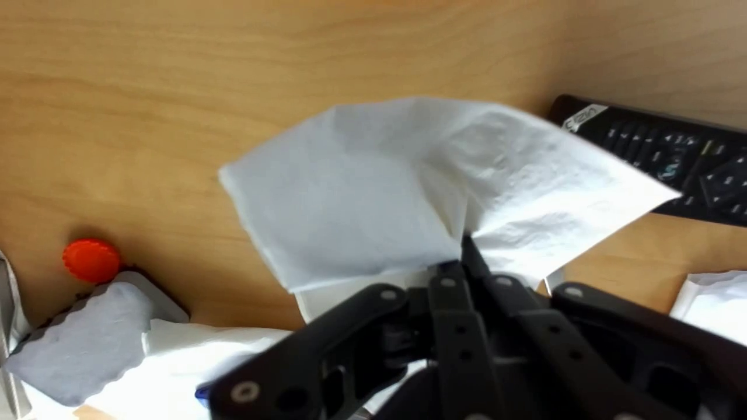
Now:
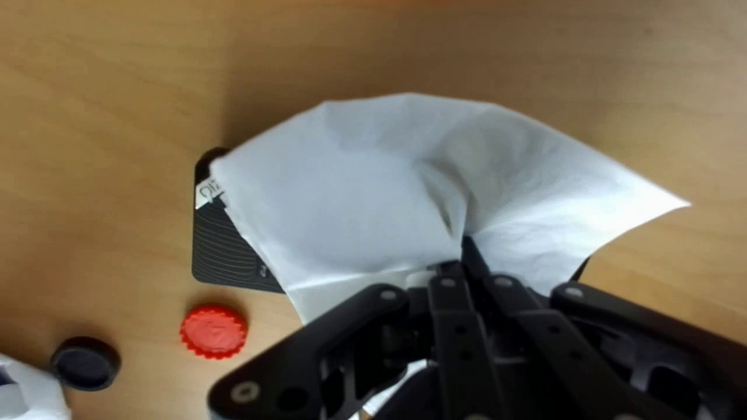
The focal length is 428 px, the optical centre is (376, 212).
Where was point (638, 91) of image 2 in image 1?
out of view
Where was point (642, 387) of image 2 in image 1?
on the gripper
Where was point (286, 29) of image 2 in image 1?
[503, 71]
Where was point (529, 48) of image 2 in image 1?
[674, 36]
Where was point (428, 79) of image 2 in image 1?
[602, 77]
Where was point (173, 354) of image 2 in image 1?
hidden
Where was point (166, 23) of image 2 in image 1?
[425, 89]
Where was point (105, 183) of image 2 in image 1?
hidden
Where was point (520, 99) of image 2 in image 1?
[671, 73]
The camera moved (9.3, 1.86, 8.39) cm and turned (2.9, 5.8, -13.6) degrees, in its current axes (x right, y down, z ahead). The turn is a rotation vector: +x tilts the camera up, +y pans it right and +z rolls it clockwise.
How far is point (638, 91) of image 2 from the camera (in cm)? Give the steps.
In image 1: out of view, so can't triangulate
Depth ~ 17.4 cm
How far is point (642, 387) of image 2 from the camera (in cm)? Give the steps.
In image 1: it moves with the camera, so can't triangulate
Depth ~ 9.9 cm
